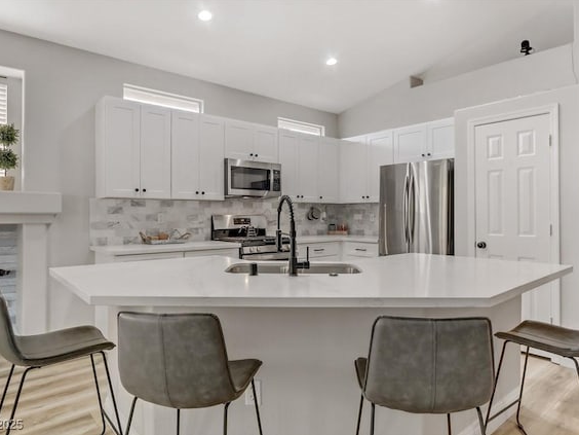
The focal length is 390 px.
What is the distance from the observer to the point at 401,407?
1.29 meters

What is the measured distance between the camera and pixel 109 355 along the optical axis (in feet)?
7.30

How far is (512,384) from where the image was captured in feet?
7.79

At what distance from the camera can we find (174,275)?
6.32 feet

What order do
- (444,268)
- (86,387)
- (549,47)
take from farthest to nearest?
(549,47) > (86,387) > (444,268)

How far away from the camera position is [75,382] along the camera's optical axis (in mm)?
2827

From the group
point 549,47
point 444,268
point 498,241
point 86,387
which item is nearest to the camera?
point 444,268

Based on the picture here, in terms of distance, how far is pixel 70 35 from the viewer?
137 inches

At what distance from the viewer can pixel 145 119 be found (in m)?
3.76

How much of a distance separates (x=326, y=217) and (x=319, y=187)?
648 mm

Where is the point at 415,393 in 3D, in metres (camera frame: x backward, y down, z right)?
(-1.26, 0.56, 0.40)

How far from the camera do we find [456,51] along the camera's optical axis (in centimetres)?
457

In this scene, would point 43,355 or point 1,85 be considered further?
point 1,85

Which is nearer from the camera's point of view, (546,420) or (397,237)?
(546,420)

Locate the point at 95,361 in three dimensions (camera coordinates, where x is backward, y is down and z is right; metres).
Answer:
(-3.19, 1.16, -1.56)

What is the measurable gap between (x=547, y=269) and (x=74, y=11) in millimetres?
3822

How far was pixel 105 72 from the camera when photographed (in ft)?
12.6

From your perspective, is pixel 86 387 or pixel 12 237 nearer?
pixel 86 387

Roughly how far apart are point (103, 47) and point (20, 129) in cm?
105

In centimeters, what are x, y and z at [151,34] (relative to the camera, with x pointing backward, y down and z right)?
(-358, -166, -125)

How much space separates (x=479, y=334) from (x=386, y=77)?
4437 mm

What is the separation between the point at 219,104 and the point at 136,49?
111 cm

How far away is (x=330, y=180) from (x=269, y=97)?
1371 millimetres
